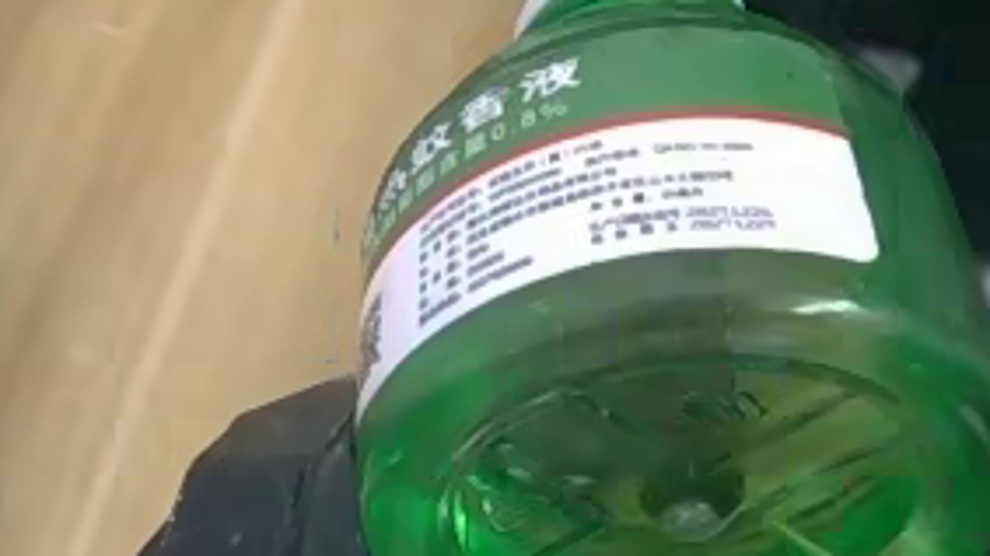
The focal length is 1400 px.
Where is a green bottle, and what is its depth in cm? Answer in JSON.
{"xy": [690, 403], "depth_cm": 8.1}
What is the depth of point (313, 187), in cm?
32.9
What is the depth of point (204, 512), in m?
0.076
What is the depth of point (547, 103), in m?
0.089
